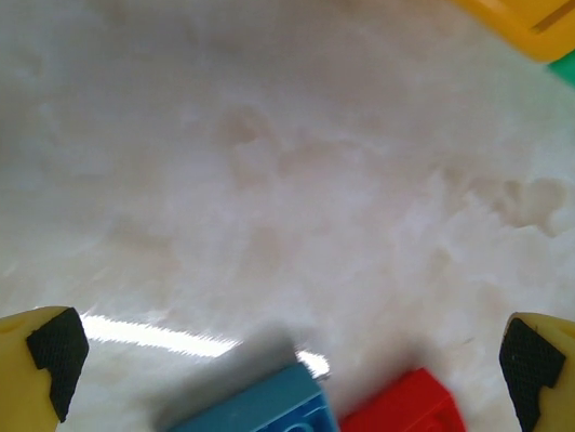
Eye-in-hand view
With respect to the gripper tips, the lateral displacement of the red lego located at 416,404 is 5.3 centimetres to the right.
Aligning the claw with the blue lego located at 286,402 in the end effector's frame takes 0.1 centimetres to the left and 6.7 centimetres down.
By my estimate, the blue lego located at 286,402 is 15.1 centimetres from the camera.
